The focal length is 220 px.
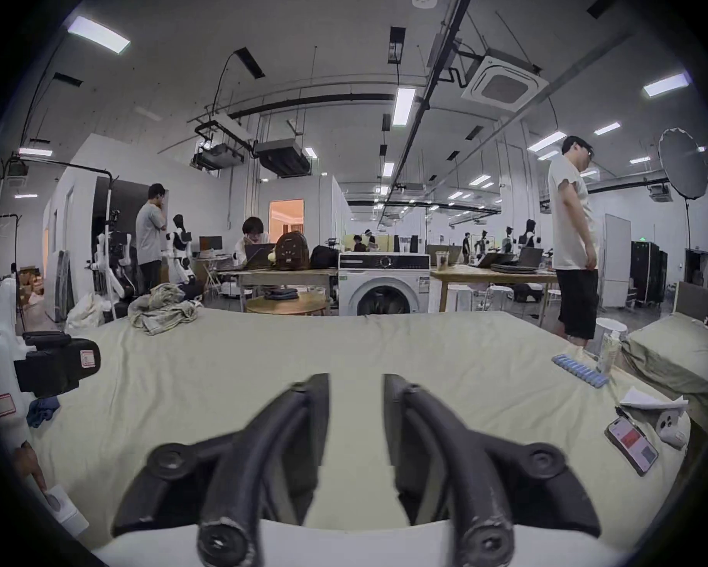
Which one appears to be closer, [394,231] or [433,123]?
[433,123]

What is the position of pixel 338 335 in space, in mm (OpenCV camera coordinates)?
(-55, 184, 764)

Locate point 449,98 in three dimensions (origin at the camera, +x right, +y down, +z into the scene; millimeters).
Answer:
(2551, -4966, 4125)

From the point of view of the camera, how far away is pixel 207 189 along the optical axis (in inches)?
184.69

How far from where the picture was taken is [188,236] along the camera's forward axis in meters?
3.018

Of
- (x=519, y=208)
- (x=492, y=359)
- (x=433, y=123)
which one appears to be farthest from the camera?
(x=433, y=123)

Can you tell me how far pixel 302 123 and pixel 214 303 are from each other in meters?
5.880

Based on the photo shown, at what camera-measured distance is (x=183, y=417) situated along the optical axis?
0.924ft

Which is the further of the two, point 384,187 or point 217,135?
point 384,187

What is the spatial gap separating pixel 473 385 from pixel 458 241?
8.097 metres

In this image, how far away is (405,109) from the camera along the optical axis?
9.924 feet

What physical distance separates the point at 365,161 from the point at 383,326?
821.3cm

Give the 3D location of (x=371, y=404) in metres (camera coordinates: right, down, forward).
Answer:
(0.034, 0.239, 0.390)

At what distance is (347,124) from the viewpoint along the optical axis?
5.943m

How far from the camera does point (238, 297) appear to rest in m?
3.599

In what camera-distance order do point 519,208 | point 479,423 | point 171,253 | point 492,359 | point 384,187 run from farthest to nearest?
point 384,187 > point 519,208 > point 171,253 > point 492,359 > point 479,423

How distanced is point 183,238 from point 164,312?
10.224 feet

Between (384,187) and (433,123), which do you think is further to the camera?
(384,187)

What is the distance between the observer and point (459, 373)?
0.481 meters

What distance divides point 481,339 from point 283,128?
7701 millimetres

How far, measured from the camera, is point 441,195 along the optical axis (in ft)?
25.421

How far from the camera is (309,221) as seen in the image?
614.2 cm

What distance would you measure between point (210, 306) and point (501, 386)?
384.1 centimetres
